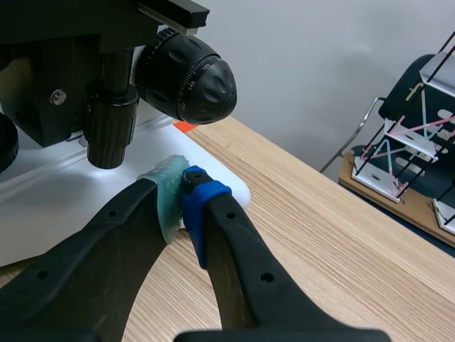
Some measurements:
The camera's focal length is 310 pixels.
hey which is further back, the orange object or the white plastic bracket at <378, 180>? white plastic bracket
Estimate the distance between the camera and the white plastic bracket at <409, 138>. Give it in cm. 87.3
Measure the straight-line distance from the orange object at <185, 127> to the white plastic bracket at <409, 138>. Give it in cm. 76.7
